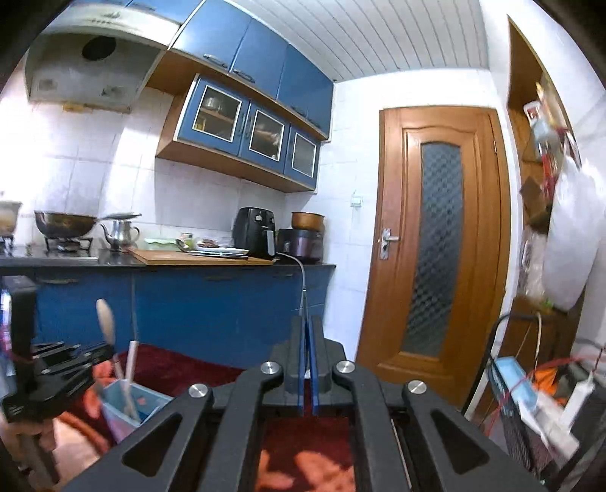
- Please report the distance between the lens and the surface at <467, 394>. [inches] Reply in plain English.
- Measured from the camera, the surface at <467, 394> is 38.6 in away.
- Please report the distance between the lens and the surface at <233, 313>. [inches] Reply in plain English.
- Measured from the camera, the surface at <233, 313> is 38.9 in away.
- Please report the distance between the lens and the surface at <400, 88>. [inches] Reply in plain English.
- Measured from the camera, the surface at <400, 88> is 49.1 in away.
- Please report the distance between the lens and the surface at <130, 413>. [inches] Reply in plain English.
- Measured from the camera, the surface at <130, 413> is 8.0 in away.
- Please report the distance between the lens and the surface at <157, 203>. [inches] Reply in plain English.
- Measured from the camera, the surface at <157, 203> is 41.9 in away.
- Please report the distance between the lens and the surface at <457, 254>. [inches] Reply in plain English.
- Measured from the camera, the surface at <457, 254> is 43.0 in away.
